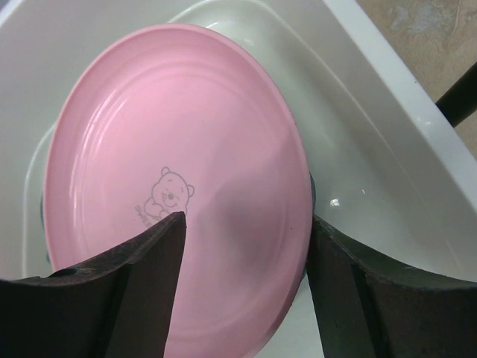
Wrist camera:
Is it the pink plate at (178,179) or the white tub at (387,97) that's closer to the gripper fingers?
I'd say the pink plate.

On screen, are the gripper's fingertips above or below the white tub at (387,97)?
The gripper's fingertips appear below the white tub at (387,97) in the picture.

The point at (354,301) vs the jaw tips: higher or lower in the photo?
The point at (354,301) is lower in the photo.

